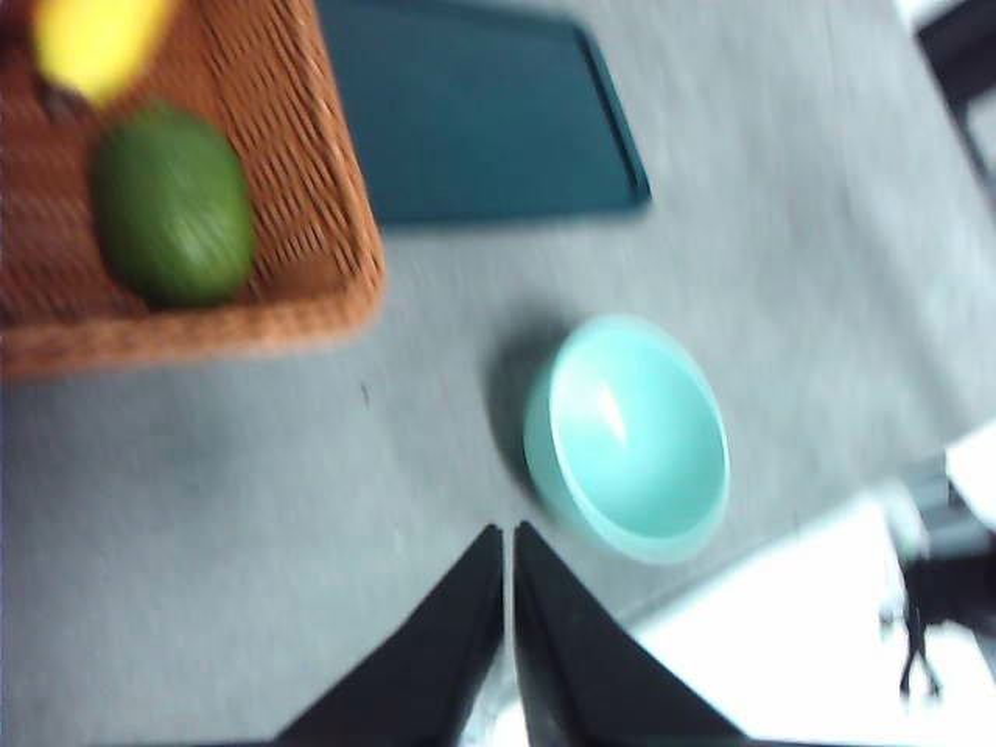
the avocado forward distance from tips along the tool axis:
16.1 cm
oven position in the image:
not visible
